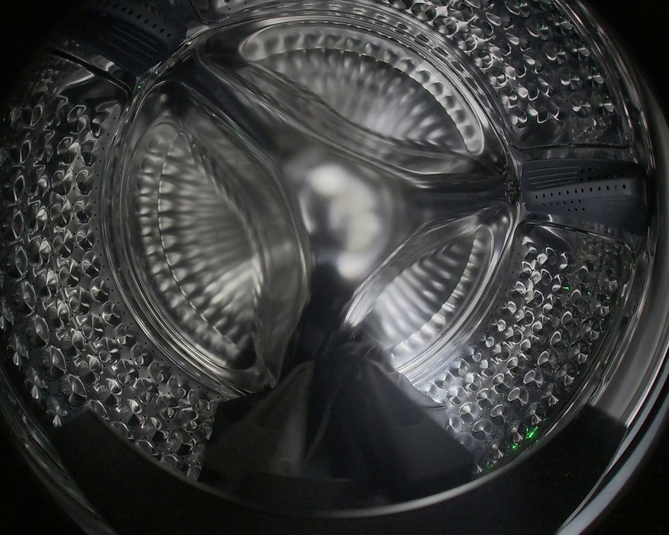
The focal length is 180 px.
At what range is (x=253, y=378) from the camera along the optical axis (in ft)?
0.599

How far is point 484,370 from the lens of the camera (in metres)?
0.171

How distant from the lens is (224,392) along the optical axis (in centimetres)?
17.4

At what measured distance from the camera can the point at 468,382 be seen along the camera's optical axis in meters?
0.178

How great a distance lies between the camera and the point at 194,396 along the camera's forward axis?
145mm

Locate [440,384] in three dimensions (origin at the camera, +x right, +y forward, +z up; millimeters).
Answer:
(147, 201, -164)

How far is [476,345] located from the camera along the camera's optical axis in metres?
0.201

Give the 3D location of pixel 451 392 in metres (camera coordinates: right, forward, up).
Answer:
(0.156, 0.185, -0.168)

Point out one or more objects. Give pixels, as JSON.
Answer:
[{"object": "drum", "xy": [335, 231]}]

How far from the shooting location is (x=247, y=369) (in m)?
0.185

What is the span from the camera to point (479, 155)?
0.522ft
